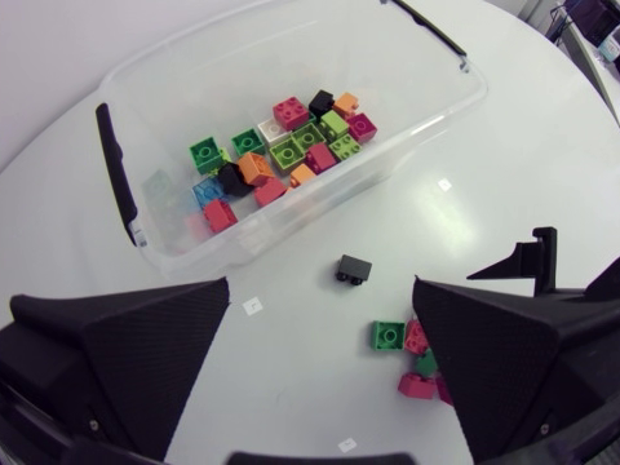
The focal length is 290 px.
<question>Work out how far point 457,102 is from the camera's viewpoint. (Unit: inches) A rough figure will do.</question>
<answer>7 inches</answer>
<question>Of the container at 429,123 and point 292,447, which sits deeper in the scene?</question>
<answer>point 292,447</answer>
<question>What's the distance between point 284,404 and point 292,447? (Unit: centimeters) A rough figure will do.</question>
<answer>6 centimeters</answer>
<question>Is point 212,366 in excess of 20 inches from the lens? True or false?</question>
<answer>false</answer>
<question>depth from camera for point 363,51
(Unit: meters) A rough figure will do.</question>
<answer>0.29 meters</answer>
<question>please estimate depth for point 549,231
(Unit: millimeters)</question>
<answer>192 millimeters</answer>
